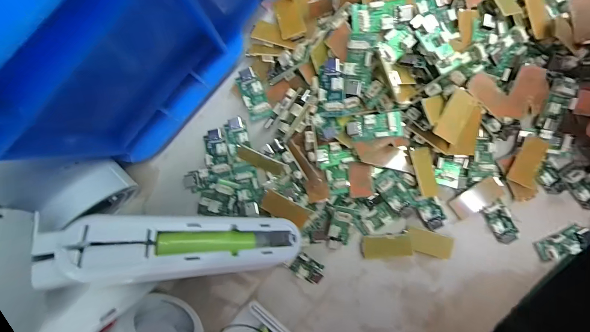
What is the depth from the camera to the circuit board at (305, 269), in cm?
17.8
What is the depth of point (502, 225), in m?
0.173
